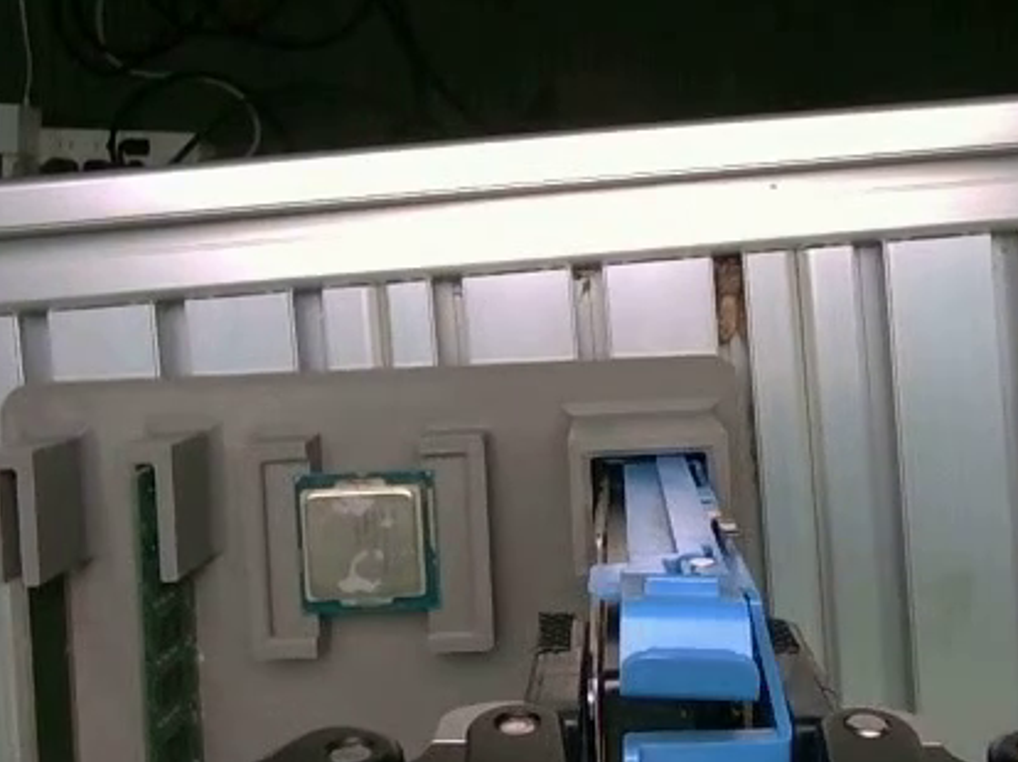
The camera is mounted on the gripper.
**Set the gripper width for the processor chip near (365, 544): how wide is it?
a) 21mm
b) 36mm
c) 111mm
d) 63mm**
b

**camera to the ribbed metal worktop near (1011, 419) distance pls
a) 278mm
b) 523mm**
a

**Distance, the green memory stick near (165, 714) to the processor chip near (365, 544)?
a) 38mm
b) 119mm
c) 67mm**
c

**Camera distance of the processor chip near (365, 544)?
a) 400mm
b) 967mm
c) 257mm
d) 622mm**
c

